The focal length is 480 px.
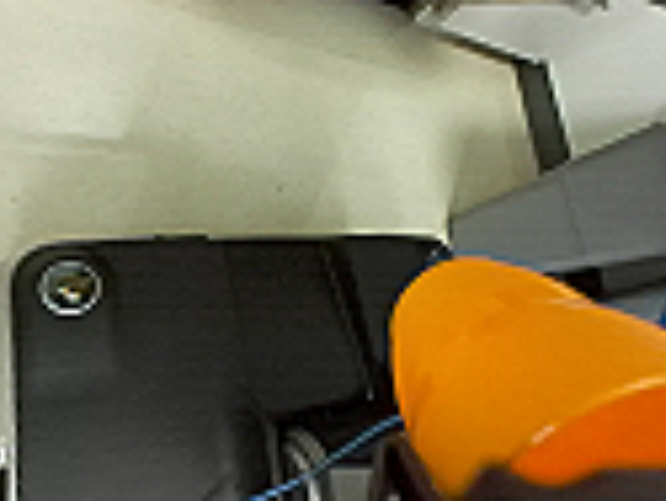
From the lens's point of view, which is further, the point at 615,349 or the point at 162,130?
the point at 162,130

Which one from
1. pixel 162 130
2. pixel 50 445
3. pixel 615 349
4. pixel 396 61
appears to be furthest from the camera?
pixel 396 61

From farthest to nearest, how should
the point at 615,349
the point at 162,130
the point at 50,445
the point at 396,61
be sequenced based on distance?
the point at 396,61, the point at 162,130, the point at 50,445, the point at 615,349

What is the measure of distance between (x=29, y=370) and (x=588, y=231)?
3.053 ft

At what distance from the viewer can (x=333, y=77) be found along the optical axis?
46.07 inches

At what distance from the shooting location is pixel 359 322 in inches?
26.64

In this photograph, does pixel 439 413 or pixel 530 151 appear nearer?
pixel 439 413

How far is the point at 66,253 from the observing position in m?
0.496

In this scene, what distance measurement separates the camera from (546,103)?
1390 mm

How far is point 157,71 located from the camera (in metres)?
0.922

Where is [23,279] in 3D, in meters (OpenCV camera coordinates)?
(-0.299, 0.028, 0.468)

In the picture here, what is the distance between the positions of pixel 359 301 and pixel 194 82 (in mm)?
584

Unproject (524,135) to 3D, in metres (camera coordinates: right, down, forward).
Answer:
(0.611, -0.366, 1.537)

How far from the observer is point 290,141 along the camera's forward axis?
1.055m

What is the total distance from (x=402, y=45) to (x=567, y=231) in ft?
2.329

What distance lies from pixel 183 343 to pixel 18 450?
0.170 m

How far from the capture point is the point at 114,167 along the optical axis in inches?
32.86

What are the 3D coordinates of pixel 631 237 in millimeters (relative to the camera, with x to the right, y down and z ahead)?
(543, -24, 875)

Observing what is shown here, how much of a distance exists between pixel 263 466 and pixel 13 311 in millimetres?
284

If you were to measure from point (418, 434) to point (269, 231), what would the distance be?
0.809 metres

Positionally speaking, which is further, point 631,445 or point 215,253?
point 215,253

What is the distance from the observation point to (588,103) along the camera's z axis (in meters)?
1.346

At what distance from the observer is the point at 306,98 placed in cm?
110.8
